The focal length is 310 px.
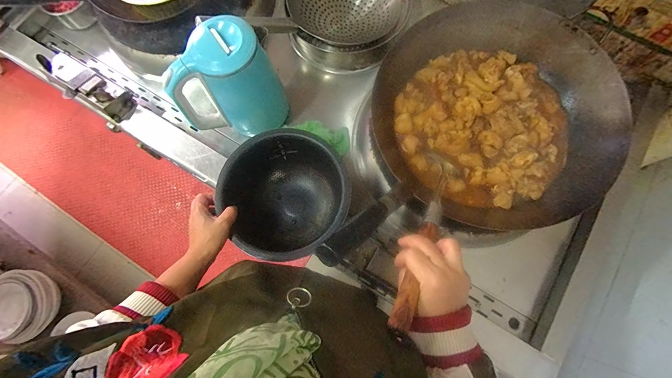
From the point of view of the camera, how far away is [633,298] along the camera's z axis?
0.68 m

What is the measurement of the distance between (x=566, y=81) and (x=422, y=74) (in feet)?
0.88

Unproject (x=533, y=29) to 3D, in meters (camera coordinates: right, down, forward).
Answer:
(0.380, -0.306, 0.588)

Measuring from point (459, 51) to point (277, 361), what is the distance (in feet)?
2.14

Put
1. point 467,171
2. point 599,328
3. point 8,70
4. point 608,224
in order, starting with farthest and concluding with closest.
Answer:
point 8,70 > point 608,224 > point 599,328 > point 467,171

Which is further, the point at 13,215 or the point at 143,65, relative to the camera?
the point at 13,215

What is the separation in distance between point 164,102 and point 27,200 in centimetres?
143.3

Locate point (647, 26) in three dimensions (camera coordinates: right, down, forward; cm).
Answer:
(62.5, -32.5, 61.3)

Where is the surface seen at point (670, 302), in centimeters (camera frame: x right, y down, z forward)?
(65.8, 22.3, 60.1)

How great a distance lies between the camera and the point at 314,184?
631 millimetres

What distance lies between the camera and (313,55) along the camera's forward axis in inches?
30.81

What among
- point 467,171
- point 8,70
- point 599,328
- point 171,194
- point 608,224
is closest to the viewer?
point 467,171

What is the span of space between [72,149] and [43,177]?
19.2cm

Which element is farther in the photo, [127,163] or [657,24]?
[127,163]

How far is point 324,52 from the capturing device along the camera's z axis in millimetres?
774

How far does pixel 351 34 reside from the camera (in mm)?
789

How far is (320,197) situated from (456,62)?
0.39 meters

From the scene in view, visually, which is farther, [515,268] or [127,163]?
[127,163]

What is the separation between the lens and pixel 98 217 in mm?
1475

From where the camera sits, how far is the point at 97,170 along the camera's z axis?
5.046 ft

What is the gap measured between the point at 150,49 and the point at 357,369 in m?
0.82

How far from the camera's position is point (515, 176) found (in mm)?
561

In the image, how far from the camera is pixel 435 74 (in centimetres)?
61.1
